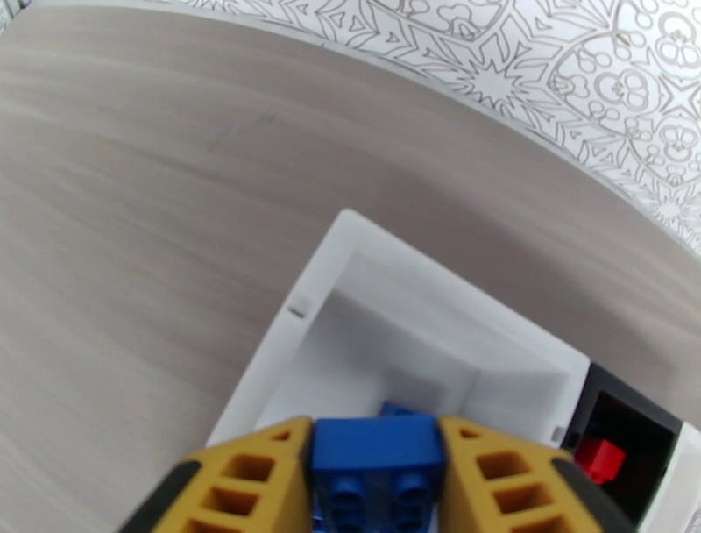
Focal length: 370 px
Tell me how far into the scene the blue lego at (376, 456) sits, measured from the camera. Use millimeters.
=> Looks like 71 millimeters.
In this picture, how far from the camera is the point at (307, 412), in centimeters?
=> The camera is 16.9 centimeters from the point at (307, 412).
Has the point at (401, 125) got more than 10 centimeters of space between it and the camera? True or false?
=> true
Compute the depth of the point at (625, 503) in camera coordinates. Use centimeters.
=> 13.4 centimeters, roughly.
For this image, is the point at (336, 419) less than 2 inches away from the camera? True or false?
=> false
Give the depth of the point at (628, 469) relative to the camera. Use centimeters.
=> Maybe 14.9 centimeters.
